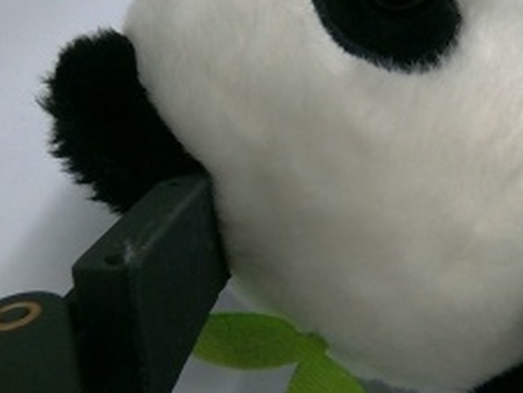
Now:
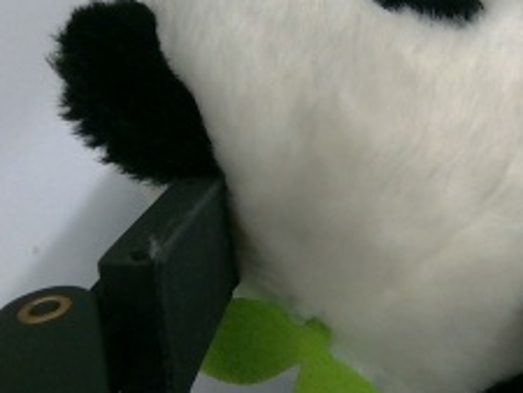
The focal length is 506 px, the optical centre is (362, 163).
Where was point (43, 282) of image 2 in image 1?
hidden
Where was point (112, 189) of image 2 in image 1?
hidden
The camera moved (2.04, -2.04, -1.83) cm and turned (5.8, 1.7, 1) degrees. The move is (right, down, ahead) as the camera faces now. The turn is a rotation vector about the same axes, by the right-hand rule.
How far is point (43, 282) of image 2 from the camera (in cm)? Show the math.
Same point in image 1: hidden, so can't triangulate
Depth by eye ~ 17.5 cm
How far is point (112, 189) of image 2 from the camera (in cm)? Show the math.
Same point in image 1: hidden, so can't triangulate
Depth by eye ~ 19.8 cm
